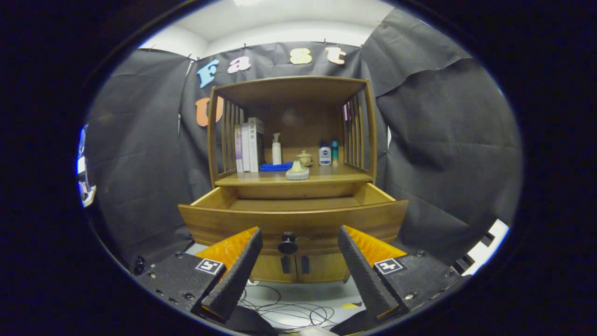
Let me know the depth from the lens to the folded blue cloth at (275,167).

The camera is 25.6 inches from the folded blue cloth at (275,167).

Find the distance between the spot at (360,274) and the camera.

Roughly 2.8 inches from the viewpoint.

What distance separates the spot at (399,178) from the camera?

I'd estimate 34.5 inches.

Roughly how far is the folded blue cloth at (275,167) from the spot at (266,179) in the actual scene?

approx 6.7 inches

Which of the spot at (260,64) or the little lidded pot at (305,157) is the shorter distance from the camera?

The nearer one is the little lidded pot at (305,157).

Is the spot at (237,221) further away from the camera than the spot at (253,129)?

no

